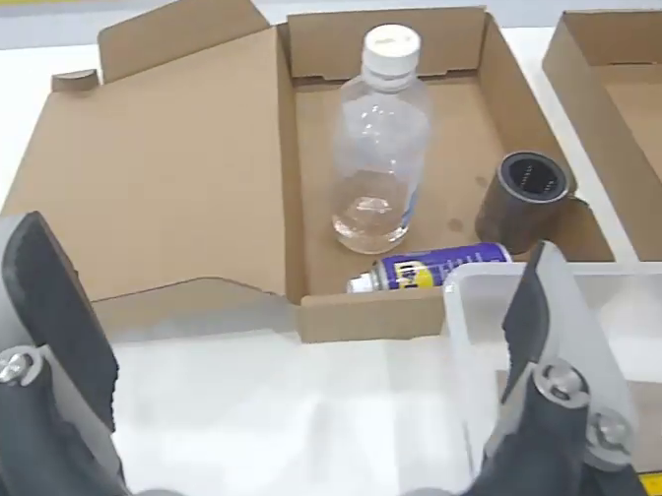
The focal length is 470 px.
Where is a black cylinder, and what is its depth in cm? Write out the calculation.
Pixel: (531, 186)
Edge pixels: (489, 187), (553, 216)
Apparent size = √((553 − 489)² + (216 − 187)²) = 70 px
Physical size ≈ 4.8 cm
Distance from the camera = focal length × physical size / apparent size = 470 × 4.8 / 70 = 32.2 cm
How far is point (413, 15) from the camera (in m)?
0.472
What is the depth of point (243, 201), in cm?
35.5
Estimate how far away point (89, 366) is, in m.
0.108
